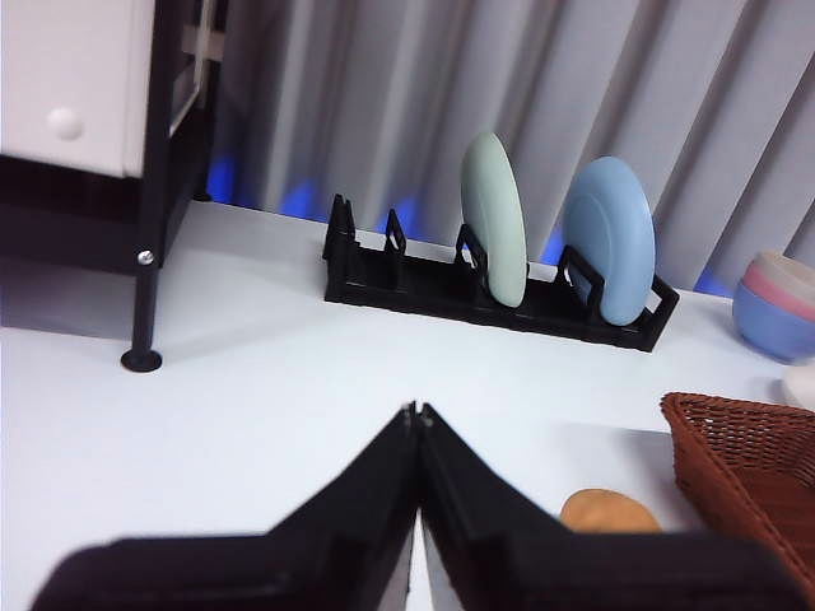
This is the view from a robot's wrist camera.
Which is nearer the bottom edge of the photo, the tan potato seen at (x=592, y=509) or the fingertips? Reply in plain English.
The tan potato seen at (x=592, y=509) is closer to the bottom edge than the fingertips.

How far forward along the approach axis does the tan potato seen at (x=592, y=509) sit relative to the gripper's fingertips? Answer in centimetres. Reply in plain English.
Along the tool axis, the tan potato seen at (x=592, y=509) sits beyond the tool tip by 17.4 cm.

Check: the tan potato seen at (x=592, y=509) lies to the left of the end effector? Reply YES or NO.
NO.

